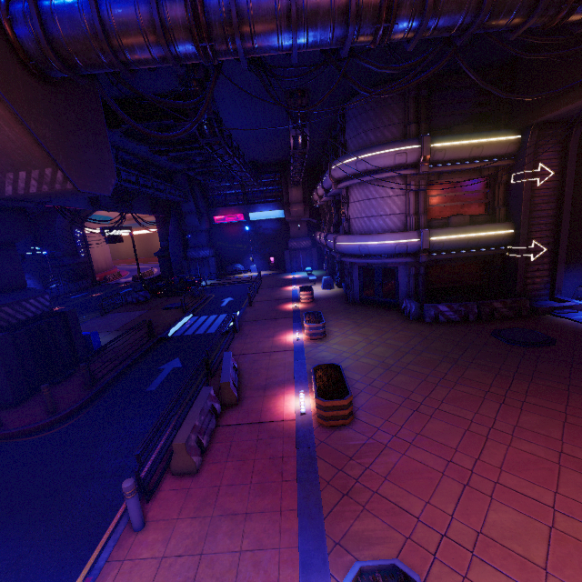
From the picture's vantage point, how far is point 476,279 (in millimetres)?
17516

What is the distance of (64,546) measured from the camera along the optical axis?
576cm

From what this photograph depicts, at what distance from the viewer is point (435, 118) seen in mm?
15625

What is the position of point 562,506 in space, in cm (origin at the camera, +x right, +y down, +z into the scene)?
(505, 402, 541)

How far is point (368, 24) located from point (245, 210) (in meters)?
30.8

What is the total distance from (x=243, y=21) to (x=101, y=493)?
12332mm

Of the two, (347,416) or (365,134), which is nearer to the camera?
(347,416)

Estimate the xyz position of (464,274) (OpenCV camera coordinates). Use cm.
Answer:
(1034, -100, 1738)

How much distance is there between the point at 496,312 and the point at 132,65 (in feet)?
59.3

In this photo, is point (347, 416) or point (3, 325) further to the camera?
point (3, 325)

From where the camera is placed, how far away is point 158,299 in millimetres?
27641

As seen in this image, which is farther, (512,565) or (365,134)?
(365,134)

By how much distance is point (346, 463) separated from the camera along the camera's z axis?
22.5 ft

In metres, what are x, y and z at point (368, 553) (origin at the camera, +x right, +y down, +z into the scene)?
(1.32, 4.47, 4.96)

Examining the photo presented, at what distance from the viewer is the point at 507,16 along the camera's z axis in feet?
26.1

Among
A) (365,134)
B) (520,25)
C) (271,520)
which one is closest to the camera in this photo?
(271,520)

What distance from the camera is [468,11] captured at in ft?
25.5

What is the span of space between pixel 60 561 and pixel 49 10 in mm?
12554

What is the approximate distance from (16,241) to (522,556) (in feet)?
60.7

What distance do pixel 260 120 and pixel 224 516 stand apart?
21074mm

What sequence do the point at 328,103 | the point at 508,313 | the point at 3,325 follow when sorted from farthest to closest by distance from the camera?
the point at 328,103, the point at 508,313, the point at 3,325

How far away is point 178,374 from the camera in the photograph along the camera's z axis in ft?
41.2

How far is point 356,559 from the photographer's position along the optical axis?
192 inches
